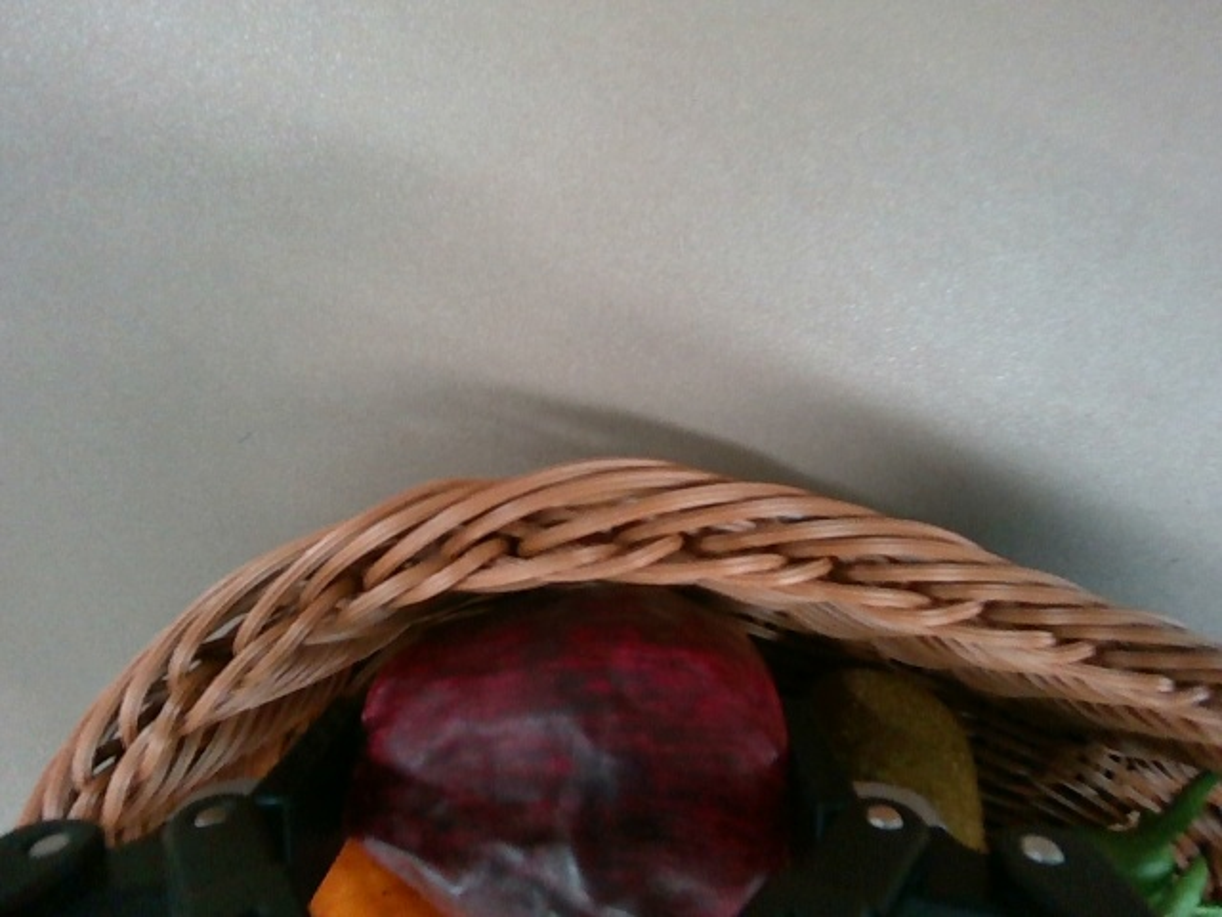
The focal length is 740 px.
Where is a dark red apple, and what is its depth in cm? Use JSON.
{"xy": [575, 747], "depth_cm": 11.8}
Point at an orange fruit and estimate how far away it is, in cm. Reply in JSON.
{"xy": [373, 889], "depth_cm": 15.9}
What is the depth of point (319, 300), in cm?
17.0
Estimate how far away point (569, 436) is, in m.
0.180
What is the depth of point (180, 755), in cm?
13.1
